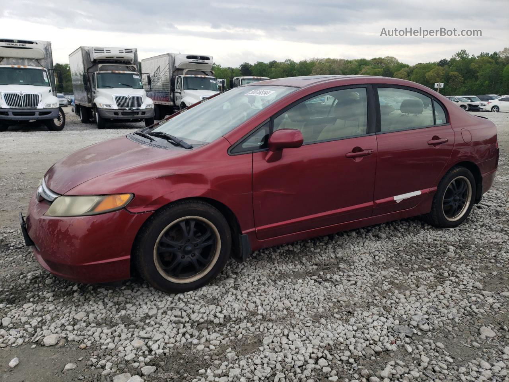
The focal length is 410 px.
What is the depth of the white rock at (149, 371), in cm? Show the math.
Edge pixels: (142, 373), (155, 366)
Real size ≈ 8.6 cm
Size in the image = sqrt((155 - 142)^2 + (373 - 366)^2) = 15 px
Depth = focal length * real size / size in the image = 410 * 8.6 / 15 = 235.1 cm
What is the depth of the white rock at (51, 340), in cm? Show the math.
Edge pixels: (42, 341), (60, 338)
Real size ≈ 11.0 cm
Size in the image = sqrt((60 - 42)^2 + (341 - 338)^2) = 18 px
Depth = focal length * real size / size in the image = 410 * 11.0 / 18 = 250.6 cm
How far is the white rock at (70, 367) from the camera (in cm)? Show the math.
Edge pixels: (62, 370), (77, 366)
Real size ≈ 8.8 cm
Size in the image = sqrt((77 - 62)^2 + (370 - 366)^2) = 16 px
Depth = focal length * real size / size in the image = 410 * 8.8 / 16 = 225.5 cm
